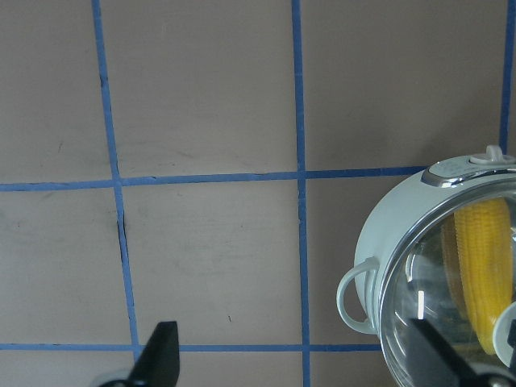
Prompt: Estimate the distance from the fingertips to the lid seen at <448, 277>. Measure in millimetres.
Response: 351 mm

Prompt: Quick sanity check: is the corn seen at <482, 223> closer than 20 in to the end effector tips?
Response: yep

